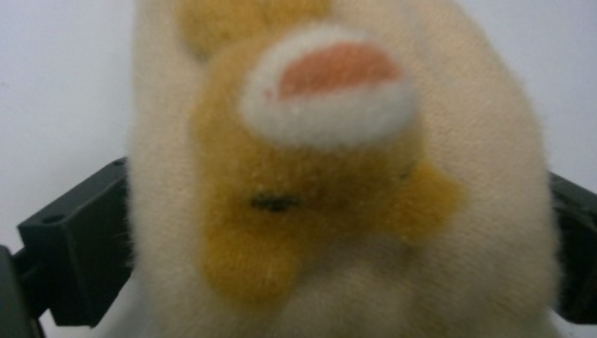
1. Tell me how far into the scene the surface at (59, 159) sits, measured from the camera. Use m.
0.10
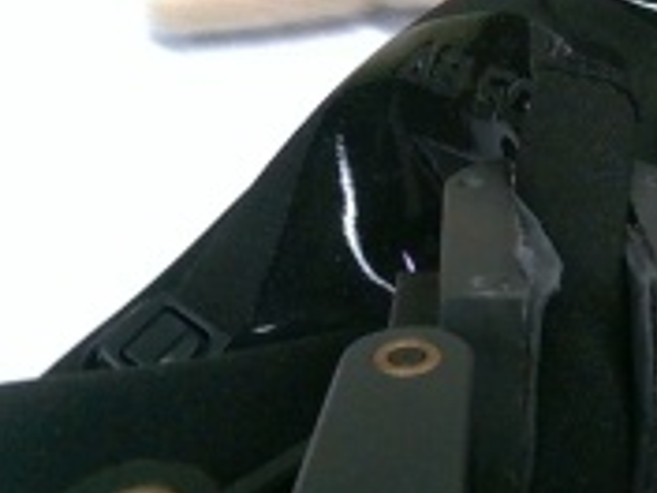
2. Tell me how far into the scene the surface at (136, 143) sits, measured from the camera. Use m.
0.19
